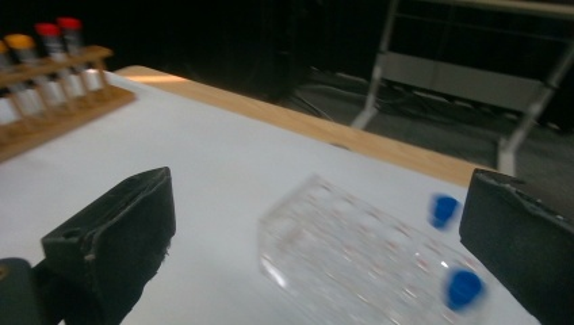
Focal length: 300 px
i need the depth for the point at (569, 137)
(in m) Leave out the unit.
1.709
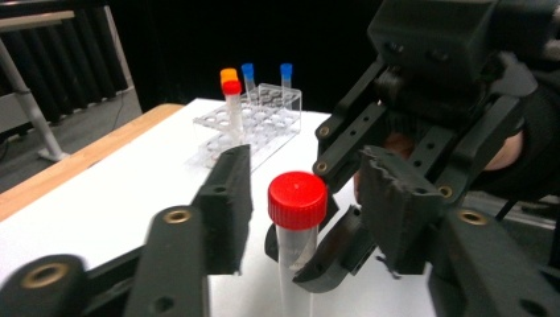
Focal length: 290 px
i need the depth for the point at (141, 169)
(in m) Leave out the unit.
0.411
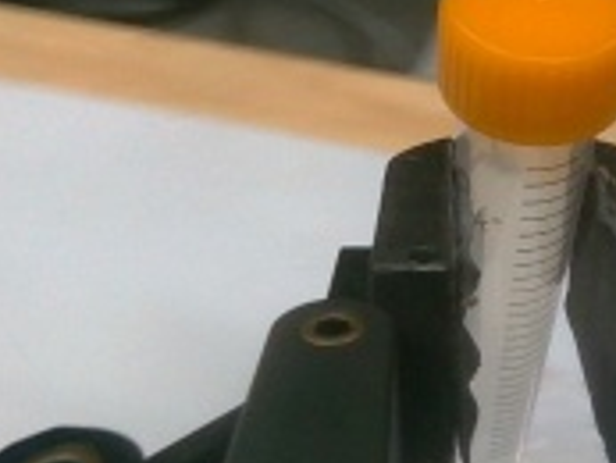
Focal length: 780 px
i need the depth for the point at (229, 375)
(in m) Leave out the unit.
0.299
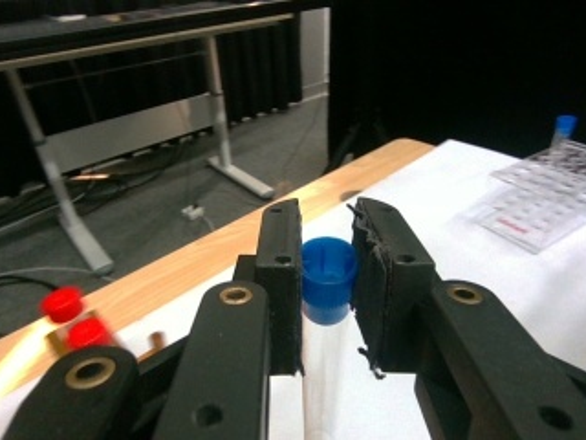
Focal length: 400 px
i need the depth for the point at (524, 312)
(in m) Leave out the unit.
0.379
